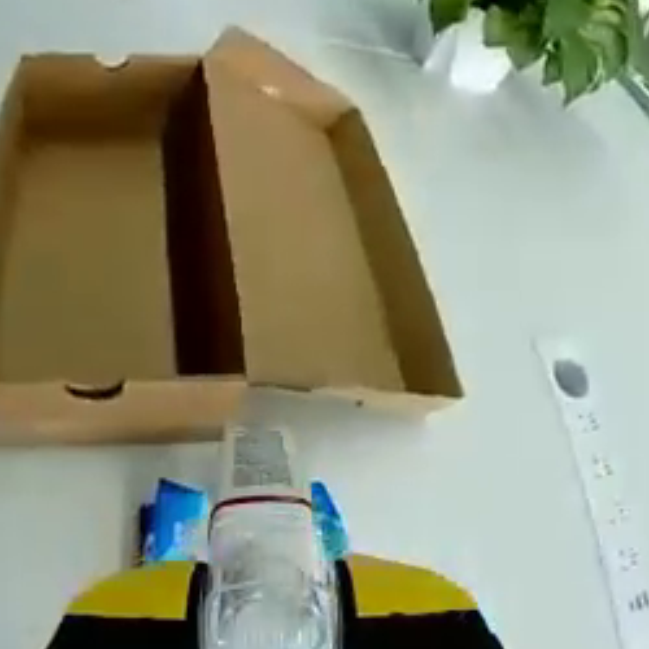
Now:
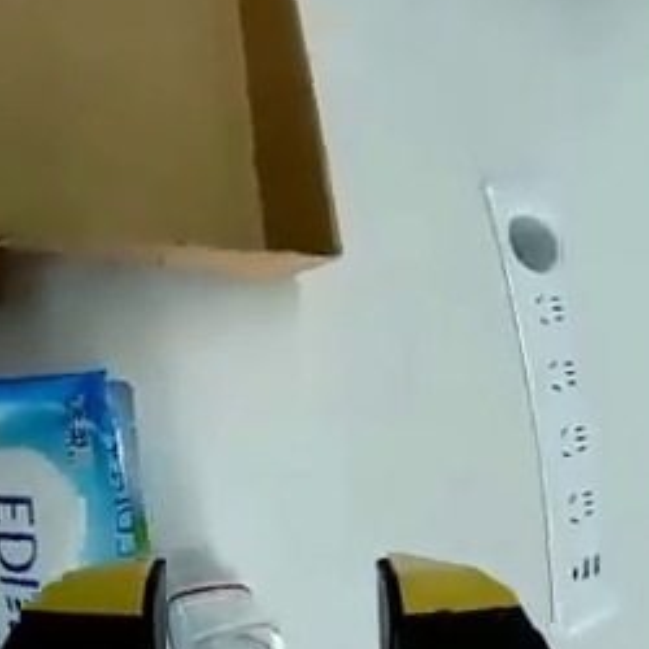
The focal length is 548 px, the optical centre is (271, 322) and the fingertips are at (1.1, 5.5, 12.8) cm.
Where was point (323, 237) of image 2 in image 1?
[450, 384]
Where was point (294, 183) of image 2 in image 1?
[420, 342]
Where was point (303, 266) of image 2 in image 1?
[439, 405]
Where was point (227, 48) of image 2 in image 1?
[351, 242]
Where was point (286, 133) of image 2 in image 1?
[408, 306]
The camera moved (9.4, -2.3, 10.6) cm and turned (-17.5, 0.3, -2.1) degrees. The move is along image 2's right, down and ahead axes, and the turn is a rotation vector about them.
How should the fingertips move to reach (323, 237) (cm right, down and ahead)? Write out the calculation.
Match in image 1: (450, 384)
Lens distortion: too large to triangulate
Depth ≈ 24.1 cm
Right of the camera = (x - centre x) × depth / focal length = (323 - 271) × 24.1 / 548 = 2.3 cm
Down from the camera = (y - centre y) × depth / focal length = (237 - 322) × 24.1 / 548 = -3.7 cm
Offset = (right, down, depth) - fingertips = (2.3, -3.7, 24.1) - (1.1, 5.5, 12.8) = (1.2, -9.2, 11.3) cm
If I closed now, would that point be between the fingertips? no
